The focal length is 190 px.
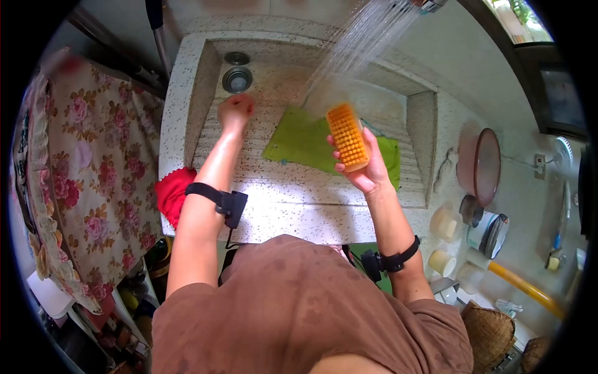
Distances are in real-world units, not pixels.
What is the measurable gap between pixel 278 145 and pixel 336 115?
0.249m

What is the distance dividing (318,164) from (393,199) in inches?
10.67

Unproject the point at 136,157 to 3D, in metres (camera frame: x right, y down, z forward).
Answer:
(-0.493, -0.101, 0.410)

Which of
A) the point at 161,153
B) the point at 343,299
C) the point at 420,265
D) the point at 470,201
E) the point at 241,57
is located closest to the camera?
the point at 343,299

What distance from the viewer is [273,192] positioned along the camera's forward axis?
19.48 inches

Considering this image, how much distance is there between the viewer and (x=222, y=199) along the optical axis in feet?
0.965

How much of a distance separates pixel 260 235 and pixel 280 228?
56 mm

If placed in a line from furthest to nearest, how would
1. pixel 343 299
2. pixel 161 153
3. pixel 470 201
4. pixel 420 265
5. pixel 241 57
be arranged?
1. pixel 470 201
2. pixel 241 57
3. pixel 161 153
4. pixel 420 265
5. pixel 343 299

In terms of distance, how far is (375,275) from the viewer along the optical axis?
0.357 m

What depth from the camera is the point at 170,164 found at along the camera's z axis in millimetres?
396

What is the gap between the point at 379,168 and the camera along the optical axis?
0.322 m

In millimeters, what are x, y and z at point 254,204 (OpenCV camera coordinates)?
(-114, 33, 467)

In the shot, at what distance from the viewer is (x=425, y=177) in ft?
1.973

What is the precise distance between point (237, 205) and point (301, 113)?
403mm

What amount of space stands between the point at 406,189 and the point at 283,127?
0.464 metres

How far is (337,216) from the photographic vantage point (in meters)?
0.508

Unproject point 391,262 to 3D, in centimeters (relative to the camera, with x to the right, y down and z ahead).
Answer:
(17.8, 14.1, 32.6)

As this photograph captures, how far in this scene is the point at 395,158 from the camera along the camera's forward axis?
24.26 inches

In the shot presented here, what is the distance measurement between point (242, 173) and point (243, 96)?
20.9 cm

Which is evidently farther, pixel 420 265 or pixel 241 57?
pixel 241 57

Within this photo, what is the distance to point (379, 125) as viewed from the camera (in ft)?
2.207

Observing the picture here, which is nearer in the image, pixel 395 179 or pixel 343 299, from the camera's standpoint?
pixel 343 299

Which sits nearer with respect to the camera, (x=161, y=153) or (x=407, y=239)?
(x=407, y=239)
